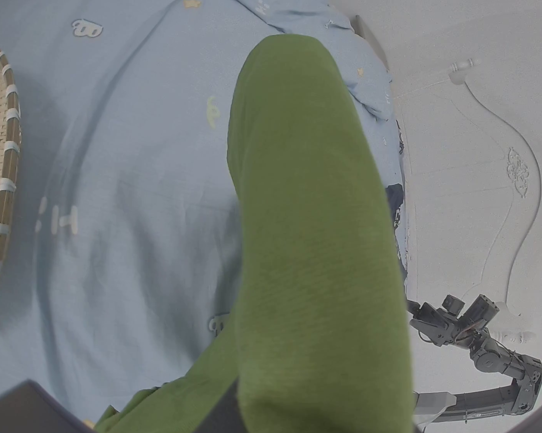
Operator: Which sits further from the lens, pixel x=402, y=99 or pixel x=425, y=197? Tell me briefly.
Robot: Pixel x=402, y=99, I'd say.
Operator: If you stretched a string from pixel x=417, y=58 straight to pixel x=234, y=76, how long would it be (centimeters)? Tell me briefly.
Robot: Estimated: 147.0 cm.
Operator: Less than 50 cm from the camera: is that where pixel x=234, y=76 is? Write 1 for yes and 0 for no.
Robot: 1
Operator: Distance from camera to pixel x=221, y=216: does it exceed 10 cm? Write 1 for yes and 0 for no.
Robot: 1
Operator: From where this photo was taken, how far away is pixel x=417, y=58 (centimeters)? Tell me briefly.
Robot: Depth: 91.3 cm.
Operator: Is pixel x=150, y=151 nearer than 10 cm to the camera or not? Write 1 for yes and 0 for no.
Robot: 0
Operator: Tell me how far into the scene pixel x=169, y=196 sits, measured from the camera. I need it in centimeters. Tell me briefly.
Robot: Close to 22.8 cm.
